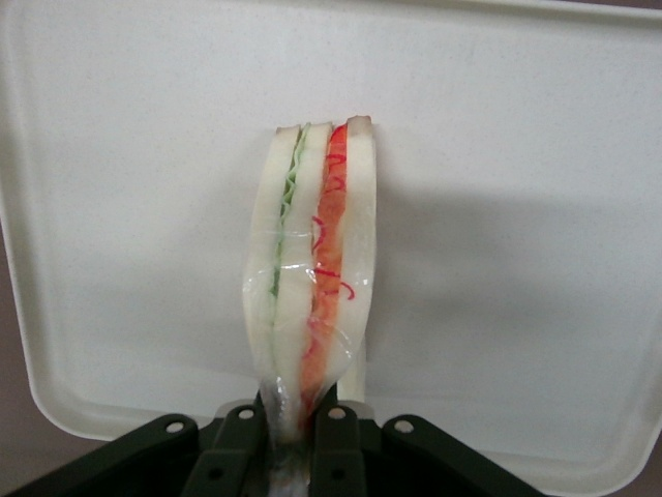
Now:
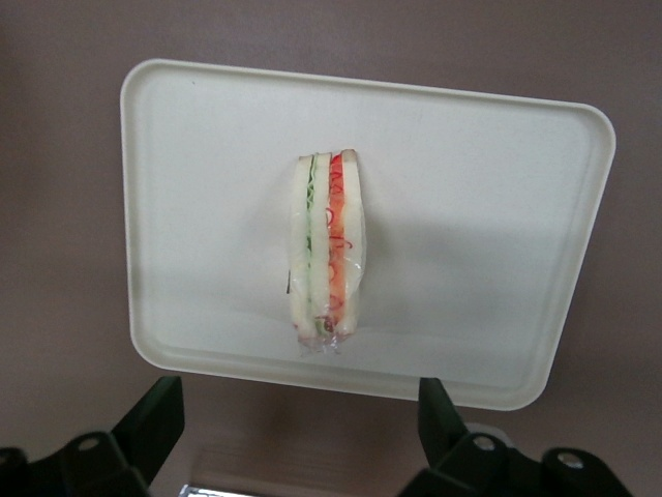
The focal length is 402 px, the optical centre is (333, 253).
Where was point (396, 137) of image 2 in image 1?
[430, 87]
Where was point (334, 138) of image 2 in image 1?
[328, 90]
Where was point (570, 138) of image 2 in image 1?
out of view
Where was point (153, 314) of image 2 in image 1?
[65, 359]
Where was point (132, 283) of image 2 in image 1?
[28, 317]
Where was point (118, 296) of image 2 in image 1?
[11, 335]
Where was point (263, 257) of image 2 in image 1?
[221, 278]
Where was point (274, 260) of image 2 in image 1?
[238, 283]
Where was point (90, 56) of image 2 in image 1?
out of view
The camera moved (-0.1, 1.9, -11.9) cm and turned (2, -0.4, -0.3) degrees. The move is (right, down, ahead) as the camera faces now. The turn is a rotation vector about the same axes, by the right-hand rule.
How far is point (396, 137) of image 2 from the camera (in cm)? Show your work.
In image 1: (430, 87)
Lens distortion: small
With the camera's turn undone = (430, 87) rotated by (-2, 0.4, 0.3) degrees = (432, 103)
Shift in x = 432 - 396 = 36 px
Pixels from centre = 432 - 333 = 99 px
Depth = (focal length * move right - pixels from centre * move ahead) / shift = (402 * (-0.1) - 99 * (-11.9)) / 36 = (-40.2 - (-1178.1)) / 36 = 1137.9 / 36 = 31.6 cm
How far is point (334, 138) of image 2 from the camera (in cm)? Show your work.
In image 1: (328, 90)
Lens distortion: small
With the camera's turn undone = (328, 90) rotated by (-2, 0.4, 0.3) degrees = (332, 106)
Shift in y = 106 - 138 = -32 px
Pixels from centre = 106 - 253 = -147 px
Depth = (focal length * move down - pixels from centre * move ahead) / shift = (402 * 1.9 - (-147) * (-11.9)) / (-32) = (763.8 - 1749.3) / (-32) = -985.5 / (-32) = 30.8 cm
